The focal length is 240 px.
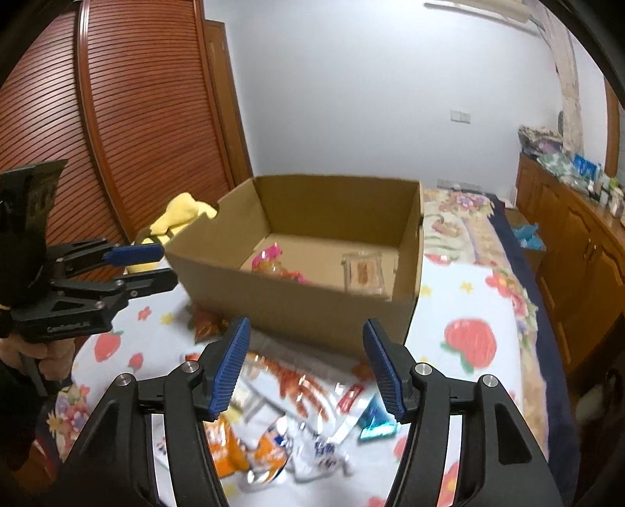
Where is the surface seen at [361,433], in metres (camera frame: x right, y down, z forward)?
(0.053, 0.166, 0.179)

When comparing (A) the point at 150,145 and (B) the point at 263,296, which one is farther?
(A) the point at 150,145

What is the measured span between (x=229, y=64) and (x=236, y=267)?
7.412 feet

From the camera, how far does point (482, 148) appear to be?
55.82 inches

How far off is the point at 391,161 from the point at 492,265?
4.699ft

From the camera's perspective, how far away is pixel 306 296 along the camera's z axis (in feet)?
0.669

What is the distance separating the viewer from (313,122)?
1863 mm

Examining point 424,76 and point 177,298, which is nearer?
point 177,298

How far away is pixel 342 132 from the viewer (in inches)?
72.22

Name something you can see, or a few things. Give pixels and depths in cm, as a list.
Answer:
- yellow plush toy [176,218]: 72.7 cm
- open cardboard box [297,308]: 22.3 cm
- slatted wooden wardrobe door [117,137]: 61.8 cm

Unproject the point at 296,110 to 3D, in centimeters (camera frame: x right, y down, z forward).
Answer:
(-8.5, -130.8, 183.2)

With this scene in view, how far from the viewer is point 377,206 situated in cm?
37.3

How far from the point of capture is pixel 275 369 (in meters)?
0.245

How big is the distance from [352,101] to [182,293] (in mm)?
1917

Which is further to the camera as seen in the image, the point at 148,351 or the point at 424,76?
the point at 424,76

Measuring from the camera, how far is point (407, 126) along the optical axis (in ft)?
5.244

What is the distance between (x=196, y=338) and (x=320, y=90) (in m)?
2.044

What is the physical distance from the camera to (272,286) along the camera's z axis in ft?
0.704
